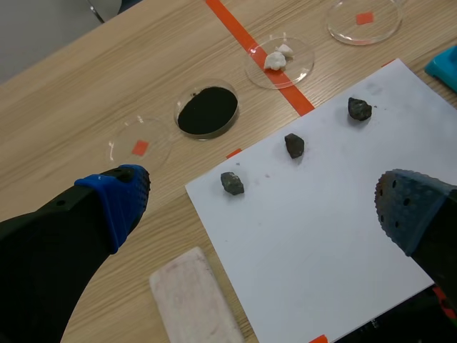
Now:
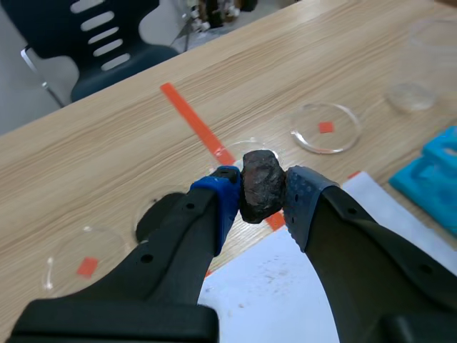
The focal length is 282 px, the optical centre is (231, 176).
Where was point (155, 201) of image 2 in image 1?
[194, 94]
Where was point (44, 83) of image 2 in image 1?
[92, 7]
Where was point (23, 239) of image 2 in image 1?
[89, 129]
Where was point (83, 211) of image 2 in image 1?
[134, 105]
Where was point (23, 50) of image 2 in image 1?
out of view
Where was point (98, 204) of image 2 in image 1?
[146, 99]
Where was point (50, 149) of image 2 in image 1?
[103, 56]
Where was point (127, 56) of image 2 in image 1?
out of view
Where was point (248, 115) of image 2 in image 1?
[284, 12]
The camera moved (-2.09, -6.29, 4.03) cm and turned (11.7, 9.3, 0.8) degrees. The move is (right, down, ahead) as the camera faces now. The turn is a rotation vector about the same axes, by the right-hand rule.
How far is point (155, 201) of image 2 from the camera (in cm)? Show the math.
Same point in image 1: (194, 94)
Lens distortion: small
With the camera's turn undone = (194, 94) rotated by (-11.7, -9.3, -0.8) degrees = (147, 153)
Disparity in y = 153 - 201 = -48 px
Pixels from centre = 153 - 176 = -23 px
Depth = (focal length × move down - pixels from centre × move ahead) / disparity = (282 × (-6.29) - (-23) × 4.03) / (-48) = (-1773.78 - (-92.69)) / (-48) = -1681.09 / (-48) = 35.0 cm
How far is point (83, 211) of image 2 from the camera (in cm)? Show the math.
Same point in image 1: (134, 105)
Lens distortion: small
With the camera's turn undone = (134, 105) rotated by (-11.7, -9.3, -0.8) degrees = (82, 163)
Disparity in y = 163 - 211 = -48 px
Pixels from centre = 163 - 176 = -13 px
Depth = (focal length × move down - pixels from centre × move ahead) / disparity = (282 × (-6.29) - (-13) × 4.03) / (-48) = (-1773.78 - (-52.39)) / (-48) = -1721.39 / (-48) = 35.9 cm
